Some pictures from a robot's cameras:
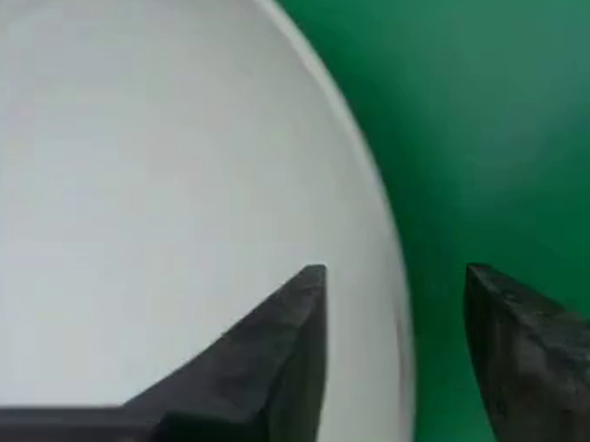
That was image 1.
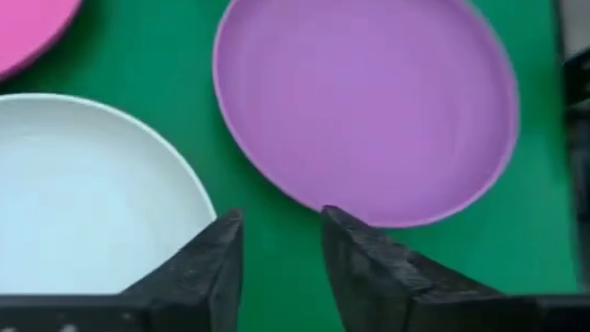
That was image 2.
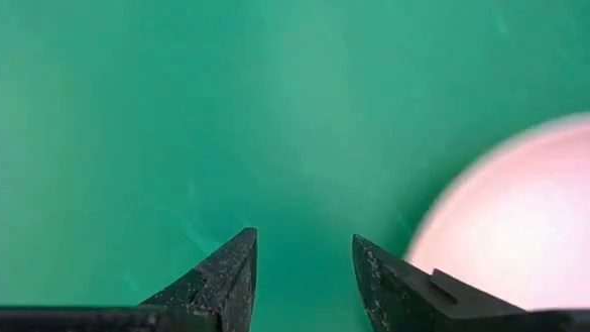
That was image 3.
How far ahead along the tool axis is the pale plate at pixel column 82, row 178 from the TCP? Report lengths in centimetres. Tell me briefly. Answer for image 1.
The pale plate at pixel column 82, row 178: 5.5 centimeters.

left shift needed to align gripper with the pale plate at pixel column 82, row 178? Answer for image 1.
yes

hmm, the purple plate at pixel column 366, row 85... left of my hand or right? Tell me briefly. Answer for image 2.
Right.

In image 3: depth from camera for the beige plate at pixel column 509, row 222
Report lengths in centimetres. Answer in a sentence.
It's 15.2 centimeters away.

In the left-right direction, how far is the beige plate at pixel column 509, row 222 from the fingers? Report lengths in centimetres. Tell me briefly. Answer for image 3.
Approximately 10.3 centimeters to the right.

